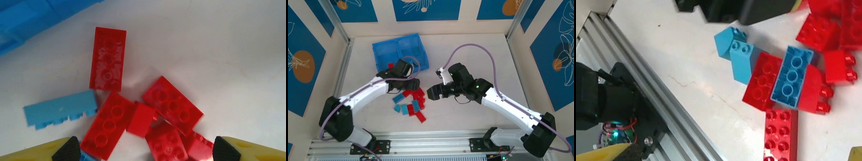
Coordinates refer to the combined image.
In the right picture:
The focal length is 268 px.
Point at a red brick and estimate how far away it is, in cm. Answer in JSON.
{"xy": [780, 137], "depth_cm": 28.6}
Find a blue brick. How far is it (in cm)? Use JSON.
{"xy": [793, 77], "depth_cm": 29.6}
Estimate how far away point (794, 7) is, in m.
0.176
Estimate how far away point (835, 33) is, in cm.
26.5
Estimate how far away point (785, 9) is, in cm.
17.3
